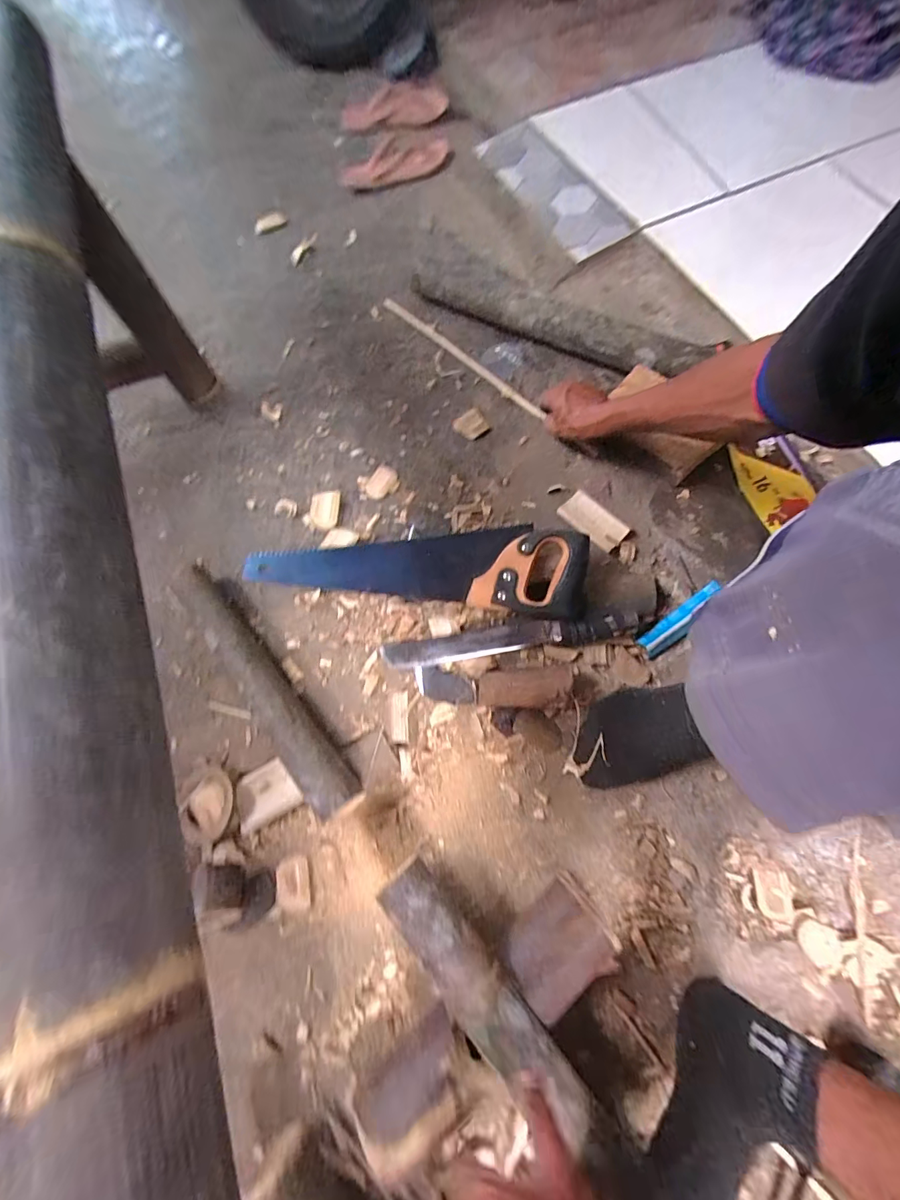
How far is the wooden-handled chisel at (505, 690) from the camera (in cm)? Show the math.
Opposite edges: (419, 687), (573, 687)
Physical span ≈ 19.1 cm
Span in the image = 573 - 419 = 154 px
Focal length ≈ 460 px
Depth = focal length * physical span / span in the image = 460 * 19.1 / 154 = 57.1 cm
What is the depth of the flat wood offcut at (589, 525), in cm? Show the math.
Opposite edges: (566, 501), (621, 544)
Physical span ≈ 10.0 cm
Span in the image = sqrt((621 - 566)^2 + (544 - 501)^2) = 70 px
Depth = focal length * physical span / span in the image = 460 * 10.0 / 70 = 65.7 cm
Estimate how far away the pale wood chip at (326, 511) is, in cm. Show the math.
Opposite edges: (325, 491), (325, 532)
Physical span ≈ 6.0 cm
Span in the image = 532 - 491 = 41 px
Depth = focal length * physical span / span in the image = 460 * 6.0 / 41 = 67.3 cm
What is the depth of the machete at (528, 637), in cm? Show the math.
Opposite edges: (382, 658), (645, 622)
Physical span ≈ 34.5 cm
Span in the image = sqrt((645 - 382)^2 + (658 - 622)^2) = 265 px
Depth = focal length * physical span / span in the image = 460 * 34.5 / 265 = 59.9 cm
